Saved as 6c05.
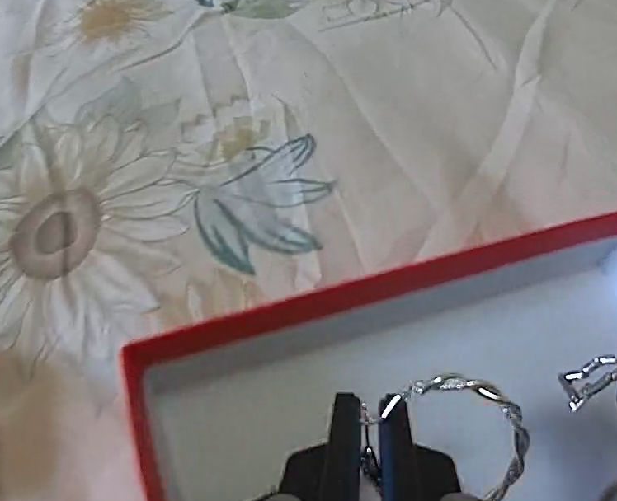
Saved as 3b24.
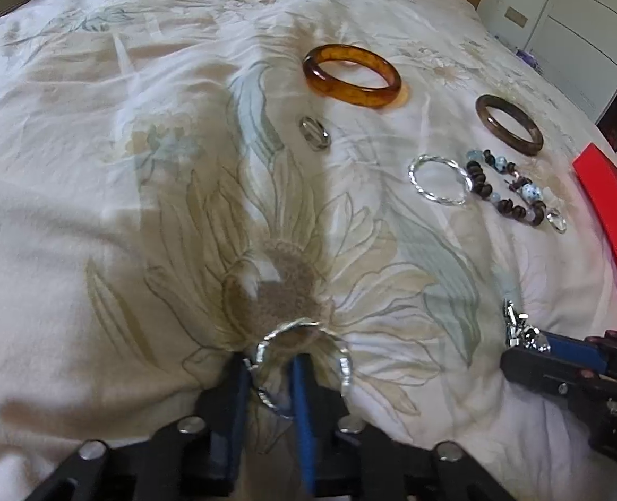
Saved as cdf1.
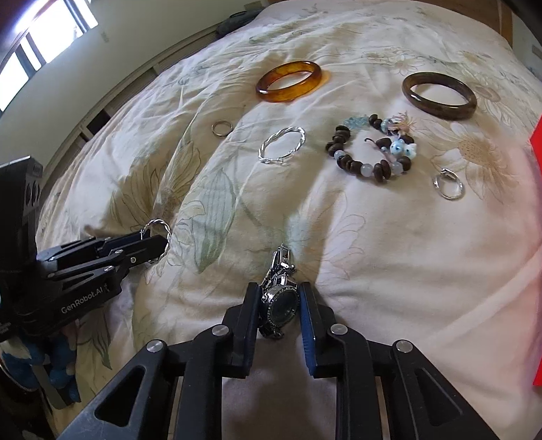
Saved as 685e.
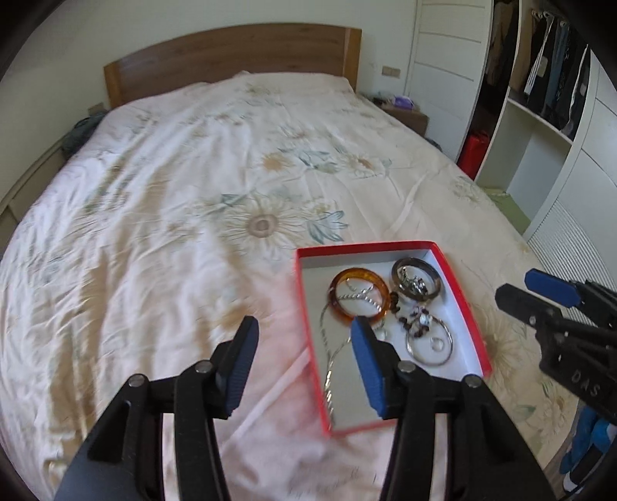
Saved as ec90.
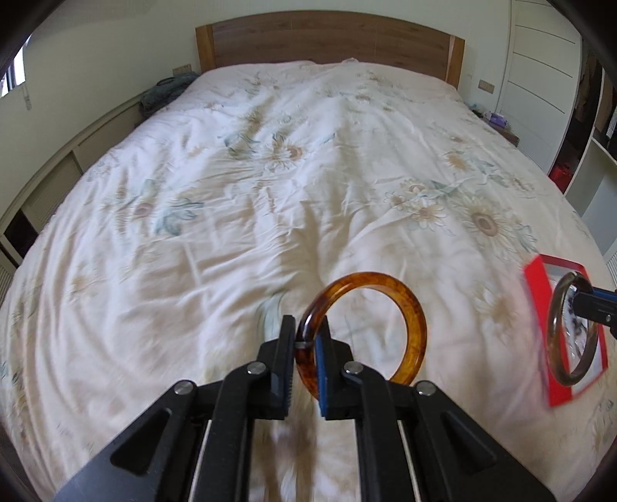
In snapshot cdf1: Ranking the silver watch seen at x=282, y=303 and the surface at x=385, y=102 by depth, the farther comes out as the surface at x=385, y=102.
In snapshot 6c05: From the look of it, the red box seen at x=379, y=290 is 0.162 metres from the camera.
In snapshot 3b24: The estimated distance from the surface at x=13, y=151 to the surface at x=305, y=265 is 0.148 metres.
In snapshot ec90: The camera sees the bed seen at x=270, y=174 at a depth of 0.358 metres.
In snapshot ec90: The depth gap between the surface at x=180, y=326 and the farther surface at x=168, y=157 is 0.239 metres.
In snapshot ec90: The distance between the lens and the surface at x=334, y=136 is 0.401 metres.
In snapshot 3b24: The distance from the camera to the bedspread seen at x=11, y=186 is 0.089 metres.
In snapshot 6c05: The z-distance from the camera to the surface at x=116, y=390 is 0.177 metres.
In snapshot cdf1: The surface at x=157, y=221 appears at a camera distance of 0.165 metres.
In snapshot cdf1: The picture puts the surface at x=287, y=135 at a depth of 0.160 metres.
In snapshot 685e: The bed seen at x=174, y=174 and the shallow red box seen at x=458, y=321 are 0.600 metres apart.
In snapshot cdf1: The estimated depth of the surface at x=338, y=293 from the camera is 0.091 metres.
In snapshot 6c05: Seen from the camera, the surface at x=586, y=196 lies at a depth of 0.223 metres.
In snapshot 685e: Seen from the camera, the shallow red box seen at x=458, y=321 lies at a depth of 0.261 metres.
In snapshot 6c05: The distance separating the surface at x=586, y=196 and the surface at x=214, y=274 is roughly 0.180 metres.
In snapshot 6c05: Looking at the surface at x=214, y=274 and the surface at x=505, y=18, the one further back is the surface at x=505, y=18.
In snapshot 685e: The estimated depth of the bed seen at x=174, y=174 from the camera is 0.450 metres.
